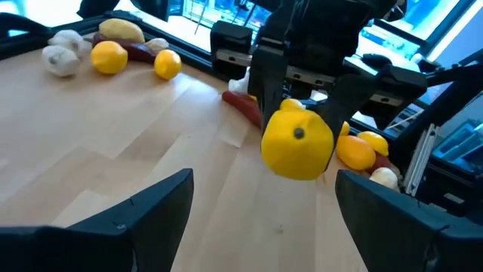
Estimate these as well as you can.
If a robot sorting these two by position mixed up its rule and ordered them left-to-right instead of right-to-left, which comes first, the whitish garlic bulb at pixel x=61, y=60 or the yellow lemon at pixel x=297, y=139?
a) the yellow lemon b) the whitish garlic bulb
b

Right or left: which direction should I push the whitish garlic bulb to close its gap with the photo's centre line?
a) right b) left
a

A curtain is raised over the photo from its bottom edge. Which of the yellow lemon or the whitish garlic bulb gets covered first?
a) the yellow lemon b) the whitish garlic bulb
a

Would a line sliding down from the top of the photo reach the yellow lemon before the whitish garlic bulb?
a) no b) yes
a

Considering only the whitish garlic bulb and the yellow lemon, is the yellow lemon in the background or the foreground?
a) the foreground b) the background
a

